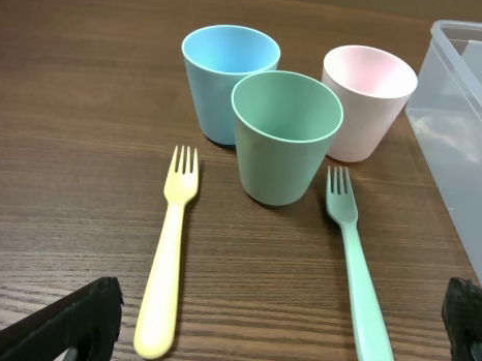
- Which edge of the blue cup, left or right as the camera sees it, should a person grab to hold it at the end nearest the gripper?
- right
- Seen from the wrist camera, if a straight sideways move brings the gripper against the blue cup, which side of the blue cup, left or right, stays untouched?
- left
